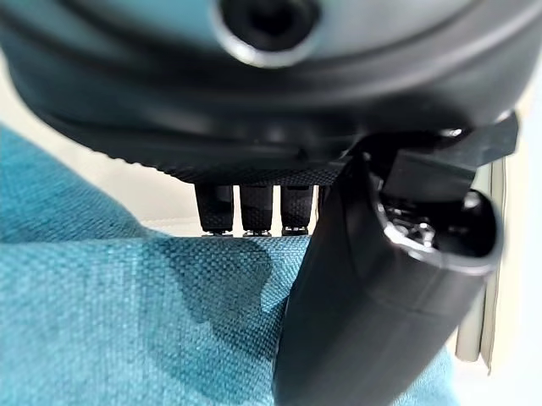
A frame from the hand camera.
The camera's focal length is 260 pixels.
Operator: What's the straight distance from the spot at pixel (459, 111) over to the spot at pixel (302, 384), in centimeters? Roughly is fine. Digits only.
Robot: 9
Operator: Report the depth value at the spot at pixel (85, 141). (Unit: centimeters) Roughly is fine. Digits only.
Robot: 6
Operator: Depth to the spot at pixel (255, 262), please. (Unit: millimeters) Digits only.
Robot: 97
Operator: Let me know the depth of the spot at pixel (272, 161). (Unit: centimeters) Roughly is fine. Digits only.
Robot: 7
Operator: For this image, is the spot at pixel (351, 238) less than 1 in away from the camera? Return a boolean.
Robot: False
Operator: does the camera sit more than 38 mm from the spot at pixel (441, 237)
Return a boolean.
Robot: True
